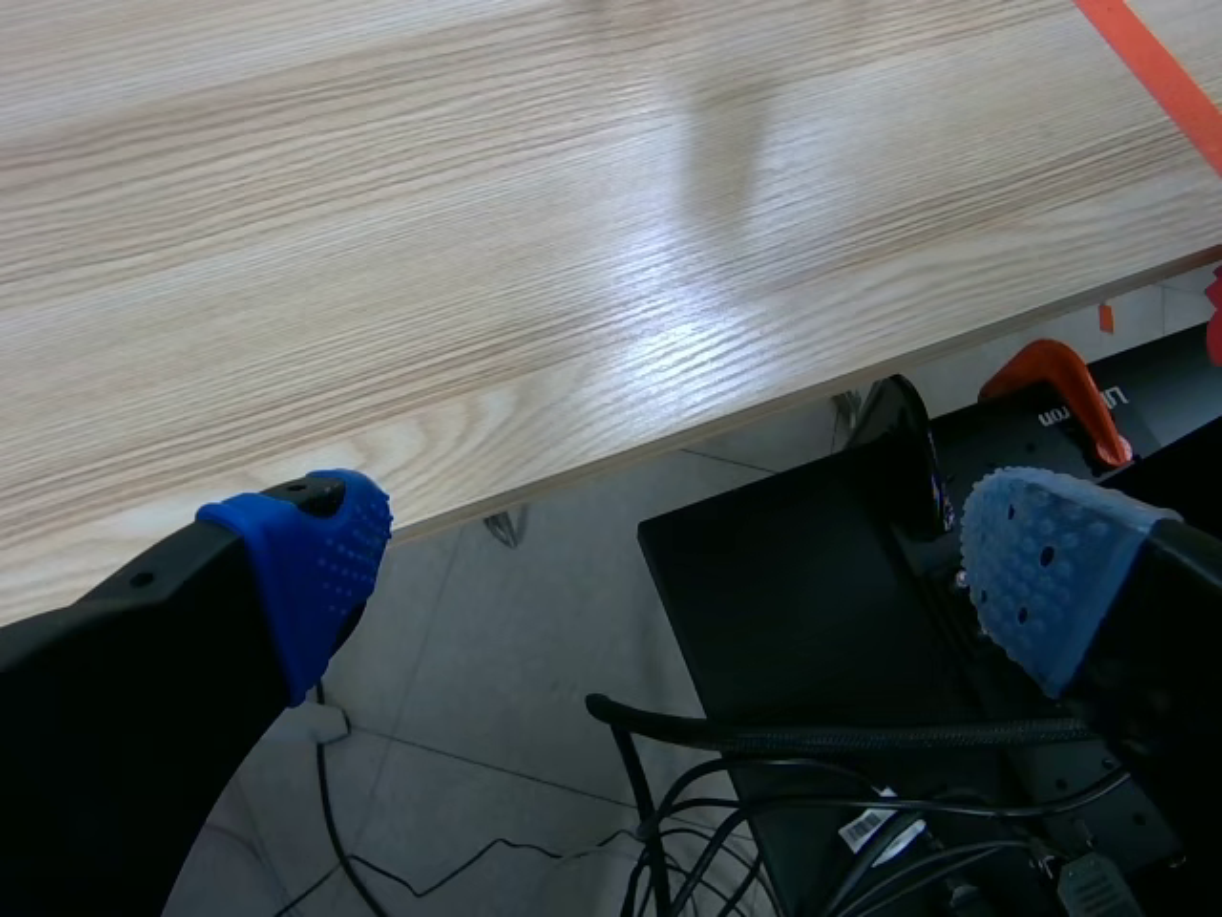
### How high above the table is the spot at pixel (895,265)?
0.0 centimeters

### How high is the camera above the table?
22.1 centimeters

